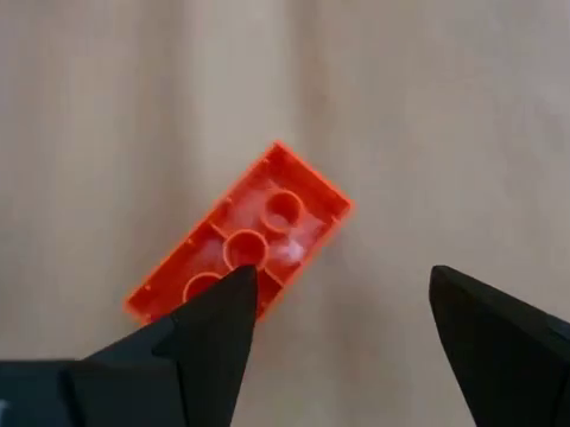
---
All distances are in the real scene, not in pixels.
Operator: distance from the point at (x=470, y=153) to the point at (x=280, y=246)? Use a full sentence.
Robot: The point at (x=470, y=153) and the point at (x=280, y=246) are 8 centimetres apart.
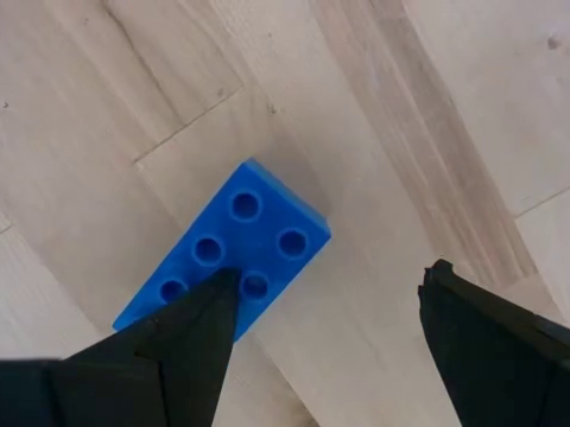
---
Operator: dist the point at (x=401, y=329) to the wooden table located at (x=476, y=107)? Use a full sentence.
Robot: The segment joining the point at (x=401, y=329) and the wooden table located at (x=476, y=107) has a length of 7 centimetres.
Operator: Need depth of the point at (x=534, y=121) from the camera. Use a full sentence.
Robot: The photo places the point at (x=534, y=121) at a depth of 11 centimetres.
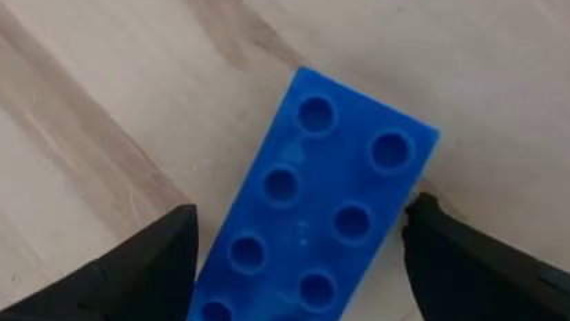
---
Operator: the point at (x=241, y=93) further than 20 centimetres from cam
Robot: no
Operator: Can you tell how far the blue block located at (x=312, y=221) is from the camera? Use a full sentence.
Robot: The distance between the lens and the blue block located at (x=312, y=221) is 9 centimetres.
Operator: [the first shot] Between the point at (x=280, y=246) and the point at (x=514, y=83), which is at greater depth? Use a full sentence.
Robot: Checking the point at (x=280, y=246) against the point at (x=514, y=83), the farther from the camera turns out to be the point at (x=514, y=83).
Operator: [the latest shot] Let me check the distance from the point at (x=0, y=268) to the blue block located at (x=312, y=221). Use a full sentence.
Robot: Going straight from the point at (x=0, y=268) to the blue block located at (x=312, y=221) covers 7 centimetres.
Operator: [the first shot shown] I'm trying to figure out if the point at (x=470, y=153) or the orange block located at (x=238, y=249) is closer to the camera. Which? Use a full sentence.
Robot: Between the point at (x=470, y=153) and the orange block located at (x=238, y=249), the one that comes first in depth is the orange block located at (x=238, y=249).
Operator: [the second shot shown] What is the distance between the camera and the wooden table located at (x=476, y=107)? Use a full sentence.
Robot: The wooden table located at (x=476, y=107) appears at a camera distance of 11 centimetres.
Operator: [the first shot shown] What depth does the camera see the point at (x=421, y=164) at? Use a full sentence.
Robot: The distance from the camera to the point at (x=421, y=164) is 14 centimetres.
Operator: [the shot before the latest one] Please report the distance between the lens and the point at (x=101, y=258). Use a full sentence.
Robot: Relative to the camera, the point at (x=101, y=258) sits at a depth of 12 centimetres.
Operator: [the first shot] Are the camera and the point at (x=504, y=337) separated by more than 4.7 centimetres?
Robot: yes
